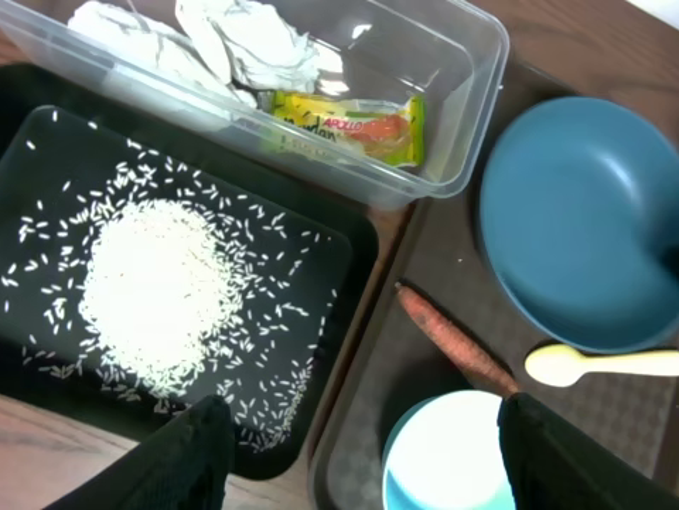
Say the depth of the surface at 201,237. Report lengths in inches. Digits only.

13.2

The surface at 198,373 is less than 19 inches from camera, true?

yes

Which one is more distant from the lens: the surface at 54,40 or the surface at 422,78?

surface at 422,78

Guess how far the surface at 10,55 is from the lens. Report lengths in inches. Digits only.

13.2

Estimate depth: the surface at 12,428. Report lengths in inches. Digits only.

11.9

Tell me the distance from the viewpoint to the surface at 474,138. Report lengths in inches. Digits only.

11.3

